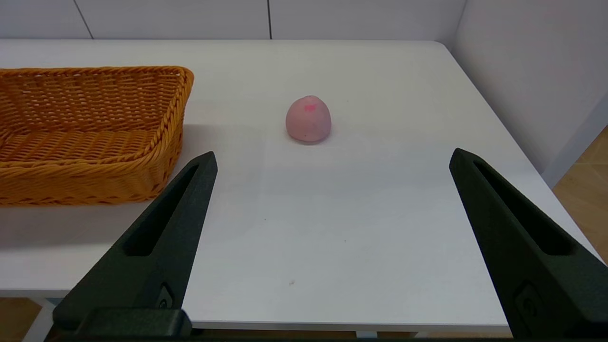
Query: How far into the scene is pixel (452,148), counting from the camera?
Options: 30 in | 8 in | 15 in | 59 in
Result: 15 in
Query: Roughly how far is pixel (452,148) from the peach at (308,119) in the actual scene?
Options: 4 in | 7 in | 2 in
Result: 7 in
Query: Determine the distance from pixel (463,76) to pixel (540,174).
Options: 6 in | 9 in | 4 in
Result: 9 in
